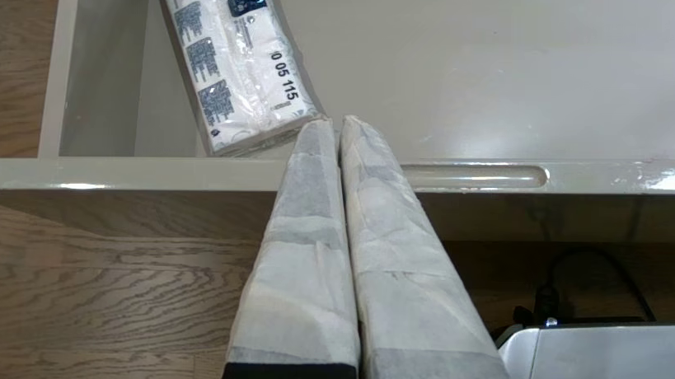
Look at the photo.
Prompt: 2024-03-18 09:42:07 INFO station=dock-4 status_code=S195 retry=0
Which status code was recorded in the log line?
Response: S195

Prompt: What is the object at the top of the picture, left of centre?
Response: It is a flat packet in clear and white plastic with printed text on it.

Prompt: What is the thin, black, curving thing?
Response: A cable

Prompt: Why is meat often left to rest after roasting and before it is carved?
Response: Resting helps the meat hold on to its juices when it is cut.

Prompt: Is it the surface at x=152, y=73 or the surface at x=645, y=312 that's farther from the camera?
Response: the surface at x=645, y=312

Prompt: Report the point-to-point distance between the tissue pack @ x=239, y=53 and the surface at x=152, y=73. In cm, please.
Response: 10.1 cm

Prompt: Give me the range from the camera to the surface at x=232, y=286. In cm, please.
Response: 87.0 cm

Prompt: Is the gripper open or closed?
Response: The gripper is closed, or very nearly so, with its fingertips almost touching.

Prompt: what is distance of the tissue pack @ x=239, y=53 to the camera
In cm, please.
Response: 49.5 cm

